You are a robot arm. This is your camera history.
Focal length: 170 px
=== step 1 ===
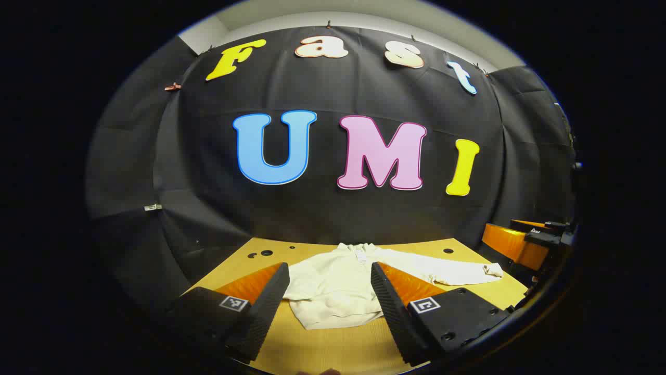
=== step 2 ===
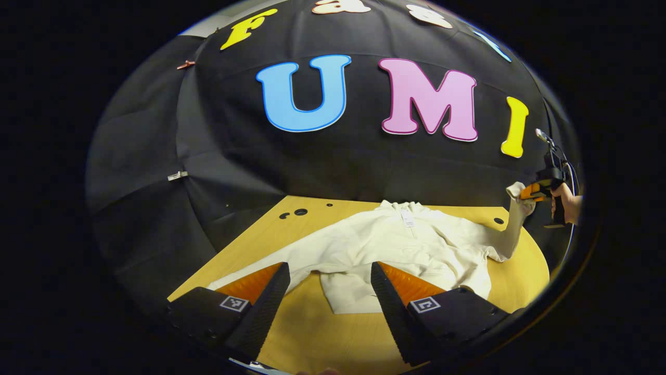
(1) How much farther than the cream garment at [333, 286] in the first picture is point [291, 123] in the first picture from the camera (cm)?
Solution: Approximately 11.8 cm
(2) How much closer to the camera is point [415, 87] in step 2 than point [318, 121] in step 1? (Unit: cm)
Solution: 19.7 cm
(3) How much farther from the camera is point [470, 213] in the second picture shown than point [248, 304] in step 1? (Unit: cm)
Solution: 44.0 cm
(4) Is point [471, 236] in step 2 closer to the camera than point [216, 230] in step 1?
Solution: Yes
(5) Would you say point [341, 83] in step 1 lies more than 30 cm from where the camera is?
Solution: Yes
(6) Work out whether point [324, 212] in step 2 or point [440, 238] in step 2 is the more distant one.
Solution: Point [324, 212] in step 2
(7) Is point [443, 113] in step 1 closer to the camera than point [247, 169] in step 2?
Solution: Yes
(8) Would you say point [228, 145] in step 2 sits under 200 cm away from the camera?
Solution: Yes
